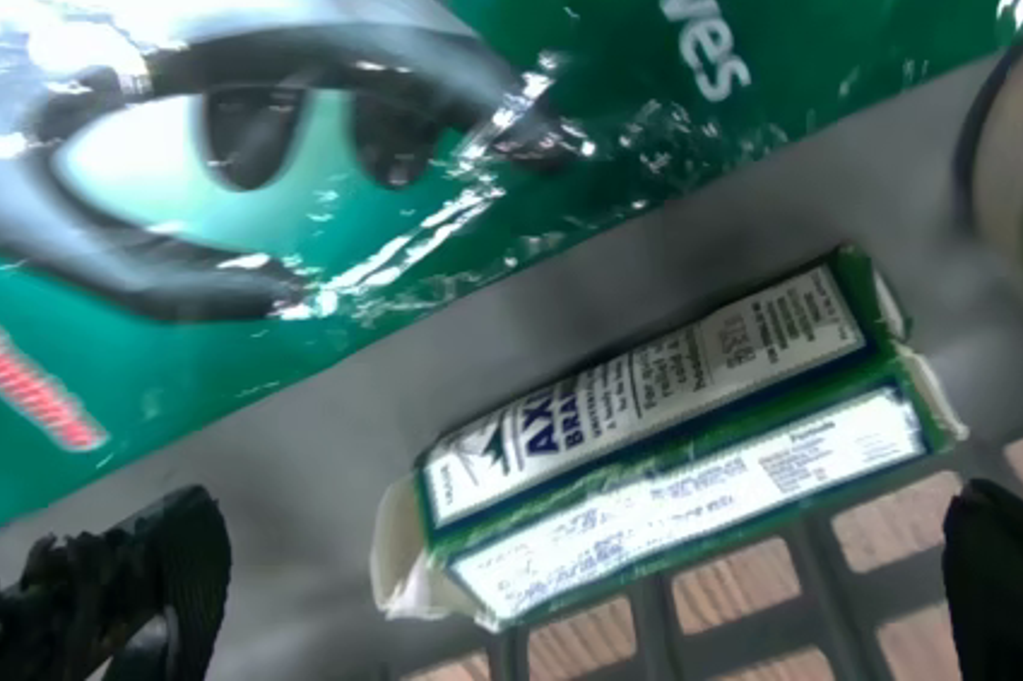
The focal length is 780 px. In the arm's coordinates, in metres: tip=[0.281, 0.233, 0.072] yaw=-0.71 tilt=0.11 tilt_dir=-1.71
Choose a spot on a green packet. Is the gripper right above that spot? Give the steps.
Green packet: at (670, 451)
Going straight down, the gripper lands at: (568, 292)
Offset right in the picture ≈ 0.017 m
Offset up in the picture ≈ -0.016 m
Picture right, in the arm's axes = (cos(yaw), sin(yaw)) = (cos(-0.71), sin(-0.71)) = (0.758, -0.652)
Picture up, in the arm's axes = (-sin(yaw), cos(yaw)) = (0.652, 0.758)
Move = offset right · picture right + offset up · picture up = 0.017 · (0.758, -0.652) + (-0.016) · (0.652, 0.758) = (0.002, -0.023) m
New position = tip + move = (0.281, 0.233) + (0.002, -0.023) = (0.283, 0.210) m
Distance to move = √(0.002² + (-0.023)²) = 0.023 m
Lined up (within 0.02 m)? 0.023 ≥ 0.02, so no
